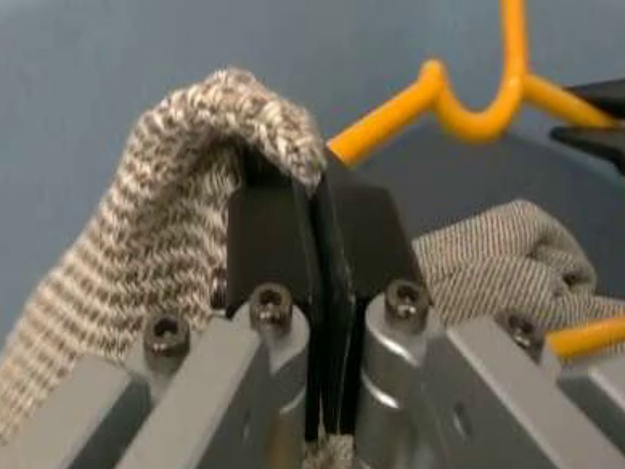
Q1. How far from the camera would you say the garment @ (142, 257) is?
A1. About 0.133 meters from the camera.

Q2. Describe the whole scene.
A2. A gripper with black jaws and grey metal arms is pinching a piece of beige and brown knit fabric. An orange-yellow hanger lies behind it, with more fabric to the right and dark tips near the hanger at the right edge. The background is a plain blue-grey surface.

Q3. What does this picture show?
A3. It shows a gripper holding a fold of knit fabric close to an orange-yellow hanger.

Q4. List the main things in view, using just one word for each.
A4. Gripper, fabric, hanger, screws

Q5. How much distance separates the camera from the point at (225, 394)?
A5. 0.074 meters or so.

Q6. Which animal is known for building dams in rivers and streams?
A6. The beaver

